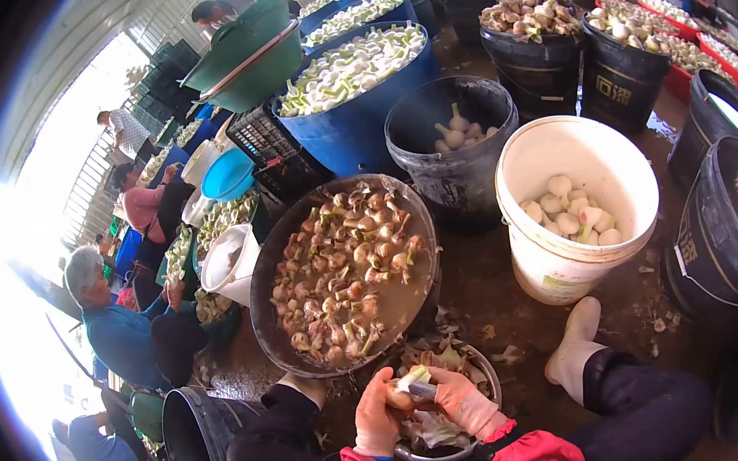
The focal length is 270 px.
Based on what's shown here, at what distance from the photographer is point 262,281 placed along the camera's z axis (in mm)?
874

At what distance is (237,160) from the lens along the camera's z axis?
4.415 ft

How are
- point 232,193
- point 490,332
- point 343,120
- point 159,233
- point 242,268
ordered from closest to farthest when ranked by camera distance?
point 490,332
point 343,120
point 242,268
point 232,193
point 159,233

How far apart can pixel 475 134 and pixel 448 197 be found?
9.45 inches

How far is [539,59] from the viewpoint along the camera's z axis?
22.81 inches

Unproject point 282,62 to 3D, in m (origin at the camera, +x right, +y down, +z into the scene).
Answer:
(-0.364, -0.659, 0.891)

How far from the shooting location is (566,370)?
0.379 metres

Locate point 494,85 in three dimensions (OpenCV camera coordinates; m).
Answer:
(0.291, -0.364, 0.549)

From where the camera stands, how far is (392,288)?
66.9 cm

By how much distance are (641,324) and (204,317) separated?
5.561ft

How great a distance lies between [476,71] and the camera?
3.845 feet

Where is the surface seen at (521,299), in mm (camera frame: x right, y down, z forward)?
(402, 180, 627)

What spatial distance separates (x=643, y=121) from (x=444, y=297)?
1070 mm

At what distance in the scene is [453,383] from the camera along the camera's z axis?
34.2 centimetres

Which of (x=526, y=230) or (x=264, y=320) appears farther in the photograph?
(x=264, y=320)

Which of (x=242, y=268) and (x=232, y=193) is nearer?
(x=242, y=268)

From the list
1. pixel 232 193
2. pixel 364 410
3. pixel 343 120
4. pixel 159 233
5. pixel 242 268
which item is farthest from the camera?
pixel 159 233

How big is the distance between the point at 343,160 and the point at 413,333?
1.888 feet

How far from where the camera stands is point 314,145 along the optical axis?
2.864 ft

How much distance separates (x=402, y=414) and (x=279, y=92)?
3.724 ft

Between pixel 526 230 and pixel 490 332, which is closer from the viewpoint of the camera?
pixel 526 230

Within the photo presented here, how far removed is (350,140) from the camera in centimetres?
79.9

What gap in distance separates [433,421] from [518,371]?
0.831 ft
